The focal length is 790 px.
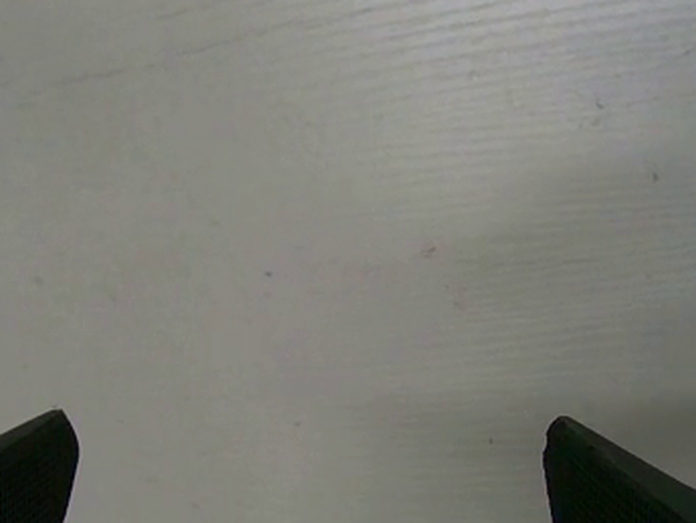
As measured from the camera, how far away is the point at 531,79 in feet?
0.86

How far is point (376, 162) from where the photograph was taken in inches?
11.28

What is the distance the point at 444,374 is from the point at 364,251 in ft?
0.18

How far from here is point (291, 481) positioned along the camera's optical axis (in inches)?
12.72

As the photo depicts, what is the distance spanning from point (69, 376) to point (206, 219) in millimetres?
108

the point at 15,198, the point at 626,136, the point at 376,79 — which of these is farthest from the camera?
the point at 15,198

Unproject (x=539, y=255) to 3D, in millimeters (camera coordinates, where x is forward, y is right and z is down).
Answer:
(271, 65, -2)

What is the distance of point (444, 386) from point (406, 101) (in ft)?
0.34

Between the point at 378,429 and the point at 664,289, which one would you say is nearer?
the point at 664,289

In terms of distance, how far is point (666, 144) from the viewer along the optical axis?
251mm

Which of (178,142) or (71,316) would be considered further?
(71,316)

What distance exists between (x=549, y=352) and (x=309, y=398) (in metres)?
0.10

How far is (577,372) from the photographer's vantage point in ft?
0.89

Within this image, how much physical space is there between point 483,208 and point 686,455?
109 millimetres

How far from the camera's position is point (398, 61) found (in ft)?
0.91

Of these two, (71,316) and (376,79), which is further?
(71,316)

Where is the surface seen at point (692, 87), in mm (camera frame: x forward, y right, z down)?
(246, 105, -52)

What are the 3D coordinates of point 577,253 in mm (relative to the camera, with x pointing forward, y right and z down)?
(266, 77, -2)

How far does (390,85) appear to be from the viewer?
0.919ft

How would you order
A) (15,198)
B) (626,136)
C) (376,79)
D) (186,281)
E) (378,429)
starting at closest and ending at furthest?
1. (626,136)
2. (376,79)
3. (378,429)
4. (186,281)
5. (15,198)

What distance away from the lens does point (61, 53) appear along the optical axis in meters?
0.33

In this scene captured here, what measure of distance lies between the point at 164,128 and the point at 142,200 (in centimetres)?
3.1

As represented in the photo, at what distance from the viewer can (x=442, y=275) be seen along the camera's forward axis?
0.933ft
